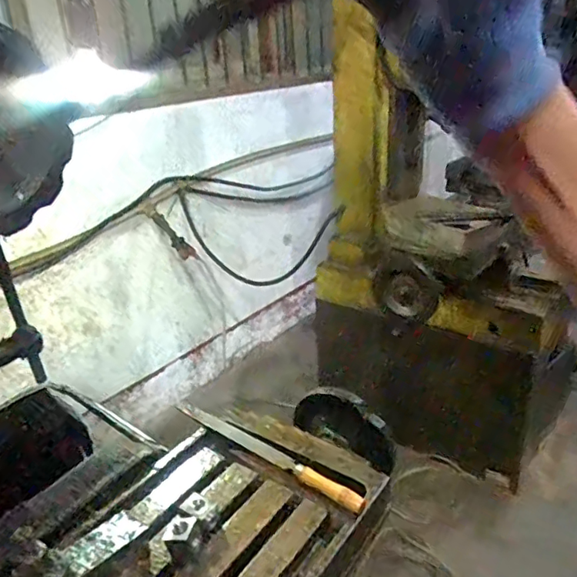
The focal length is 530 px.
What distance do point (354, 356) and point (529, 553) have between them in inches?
31.68

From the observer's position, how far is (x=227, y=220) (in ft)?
6.974

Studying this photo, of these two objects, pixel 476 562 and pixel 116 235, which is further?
pixel 116 235

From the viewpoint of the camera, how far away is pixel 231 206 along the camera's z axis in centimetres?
214.2

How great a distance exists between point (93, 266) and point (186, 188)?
418mm

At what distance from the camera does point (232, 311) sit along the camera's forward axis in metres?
2.314

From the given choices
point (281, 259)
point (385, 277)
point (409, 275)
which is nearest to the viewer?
point (409, 275)

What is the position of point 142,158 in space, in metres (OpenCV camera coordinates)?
(-0.494, -0.439, 1.812)

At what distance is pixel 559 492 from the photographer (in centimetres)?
183.7

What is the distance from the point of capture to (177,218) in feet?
6.136

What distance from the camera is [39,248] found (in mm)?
1539

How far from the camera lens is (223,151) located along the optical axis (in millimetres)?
2145

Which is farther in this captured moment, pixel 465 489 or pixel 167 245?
pixel 167 245

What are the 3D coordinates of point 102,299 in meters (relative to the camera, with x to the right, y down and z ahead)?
(-0.622, 0.037, 1.789)

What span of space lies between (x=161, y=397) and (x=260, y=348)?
777 mm

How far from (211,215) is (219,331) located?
518 millimetres

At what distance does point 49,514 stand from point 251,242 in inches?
71.17

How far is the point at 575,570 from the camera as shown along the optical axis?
1637 mm

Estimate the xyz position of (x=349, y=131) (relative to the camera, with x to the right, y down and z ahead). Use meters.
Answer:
(0.182, -0.468, 1.591)

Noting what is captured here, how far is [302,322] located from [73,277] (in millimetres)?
1346

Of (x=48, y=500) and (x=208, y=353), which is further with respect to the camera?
(x=208, y=353)

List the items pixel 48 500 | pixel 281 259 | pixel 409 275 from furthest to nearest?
pixel 281 259, pixel 409 275, pixel 48 500

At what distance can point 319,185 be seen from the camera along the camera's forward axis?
8.150 ft
